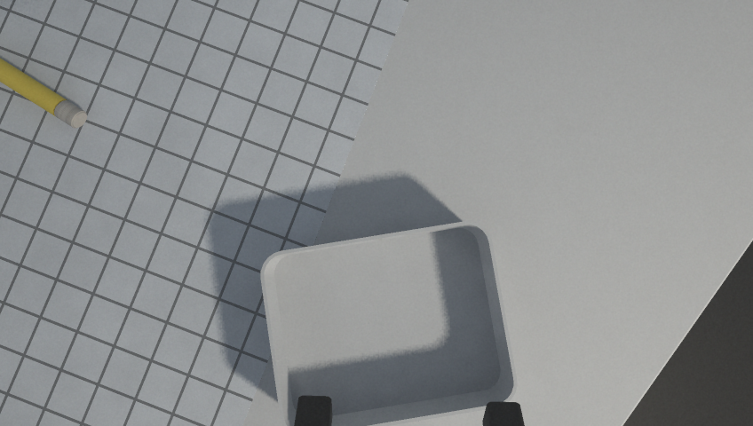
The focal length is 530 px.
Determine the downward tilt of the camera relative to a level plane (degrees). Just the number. 85
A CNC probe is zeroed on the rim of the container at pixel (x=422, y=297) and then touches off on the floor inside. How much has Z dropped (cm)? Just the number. 3.0
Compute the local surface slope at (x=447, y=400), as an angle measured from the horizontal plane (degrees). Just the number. 89
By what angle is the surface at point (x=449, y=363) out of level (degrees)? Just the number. 0
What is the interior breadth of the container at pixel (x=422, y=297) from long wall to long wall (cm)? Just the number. 9.7
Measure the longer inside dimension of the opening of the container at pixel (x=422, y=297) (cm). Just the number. 12.4
